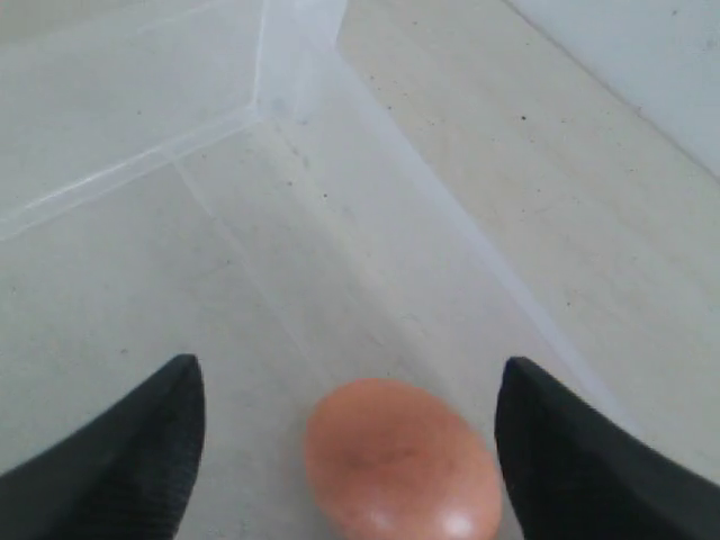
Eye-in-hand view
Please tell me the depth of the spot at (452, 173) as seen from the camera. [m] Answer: I'd say 0.229 m.
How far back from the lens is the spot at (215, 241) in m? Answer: 0.197 m or so.
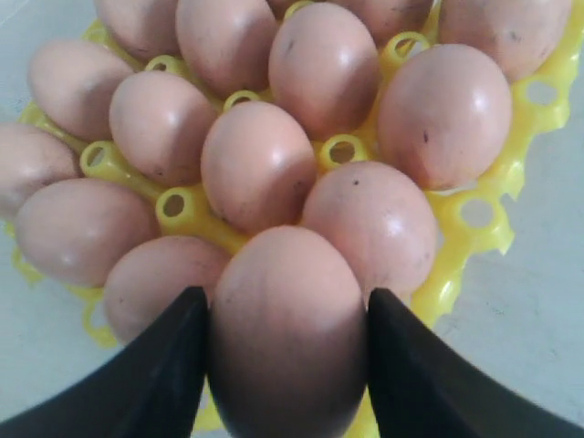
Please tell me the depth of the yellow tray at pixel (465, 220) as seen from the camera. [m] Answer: I'd say 0.152 m.
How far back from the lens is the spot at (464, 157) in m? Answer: 0.148 m or so.
